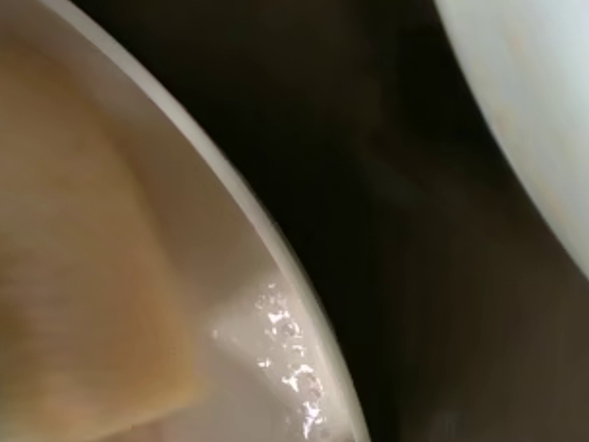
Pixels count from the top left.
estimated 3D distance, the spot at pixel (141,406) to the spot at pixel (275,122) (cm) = 5.3
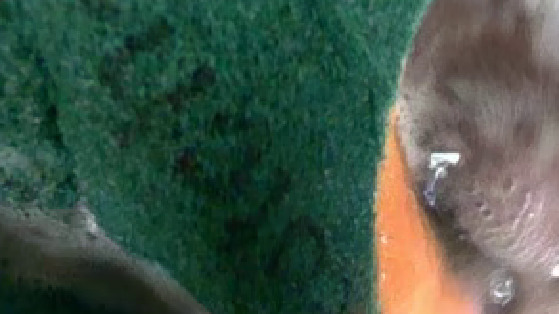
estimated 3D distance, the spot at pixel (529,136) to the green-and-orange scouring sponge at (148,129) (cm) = 5.8
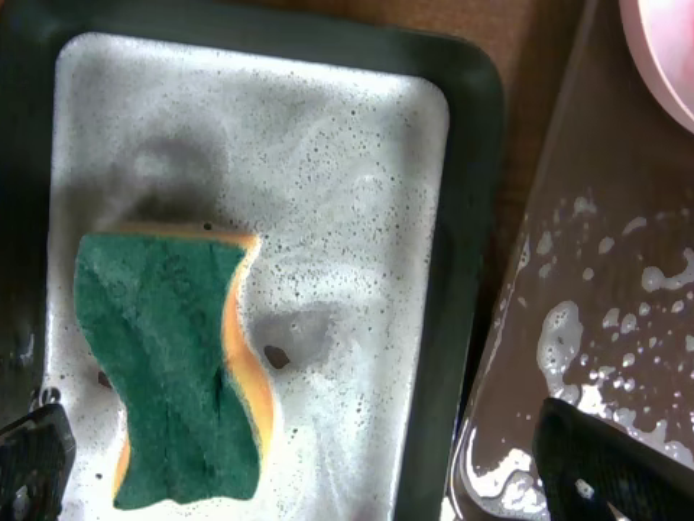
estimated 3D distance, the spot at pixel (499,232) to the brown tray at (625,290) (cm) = 8.0
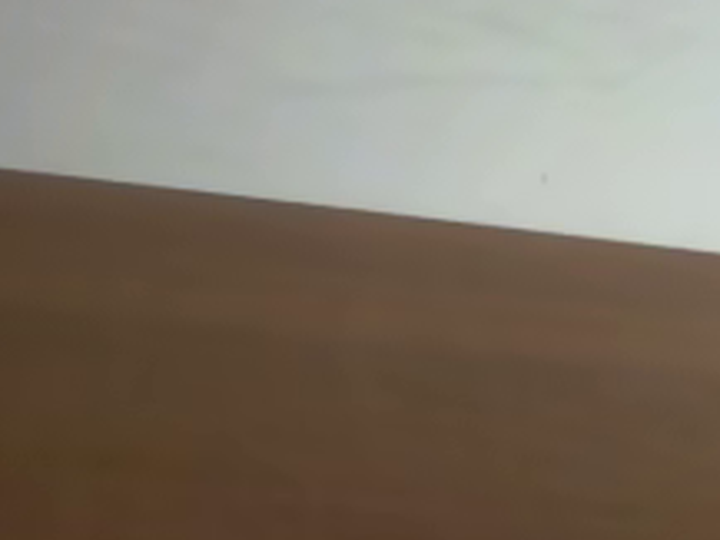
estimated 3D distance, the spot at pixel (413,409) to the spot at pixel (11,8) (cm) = 31.3
